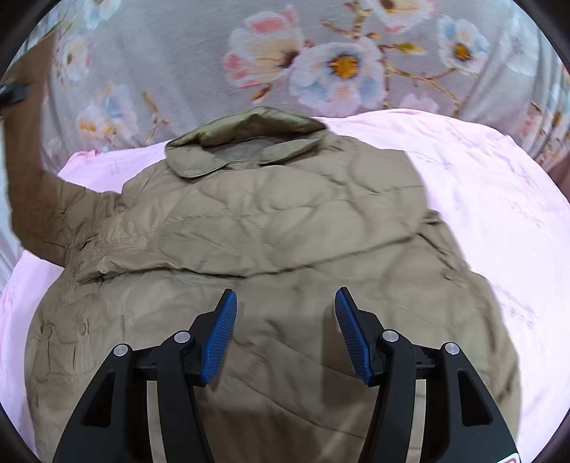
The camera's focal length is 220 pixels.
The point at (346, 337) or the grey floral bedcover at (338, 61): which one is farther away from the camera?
grey floral bedcover at (338, 61)
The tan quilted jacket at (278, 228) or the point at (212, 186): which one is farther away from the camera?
point at (212, 186)
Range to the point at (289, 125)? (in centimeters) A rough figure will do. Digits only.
29
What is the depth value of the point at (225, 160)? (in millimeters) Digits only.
314
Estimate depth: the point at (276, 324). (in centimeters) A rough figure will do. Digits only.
13
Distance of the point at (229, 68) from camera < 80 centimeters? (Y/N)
Y
